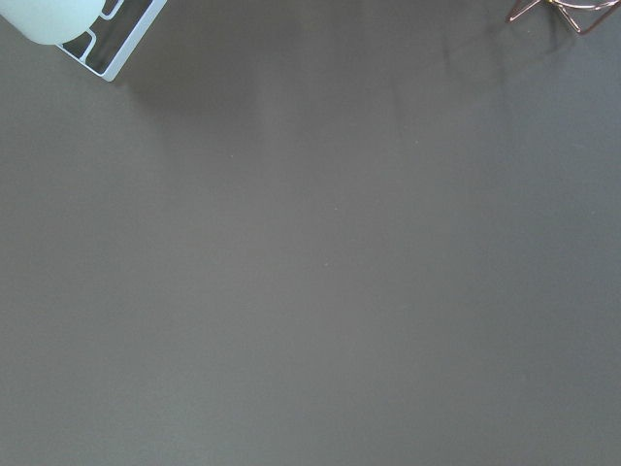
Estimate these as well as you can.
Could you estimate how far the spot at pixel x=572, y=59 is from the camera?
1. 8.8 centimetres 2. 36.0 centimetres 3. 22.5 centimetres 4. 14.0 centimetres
2
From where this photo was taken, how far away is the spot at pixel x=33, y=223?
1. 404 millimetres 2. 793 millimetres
1
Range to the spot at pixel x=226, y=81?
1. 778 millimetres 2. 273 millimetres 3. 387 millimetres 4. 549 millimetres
3
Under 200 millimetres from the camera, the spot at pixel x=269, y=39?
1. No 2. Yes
1
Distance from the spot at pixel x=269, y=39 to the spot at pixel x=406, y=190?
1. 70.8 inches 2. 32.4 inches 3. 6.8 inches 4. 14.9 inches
3
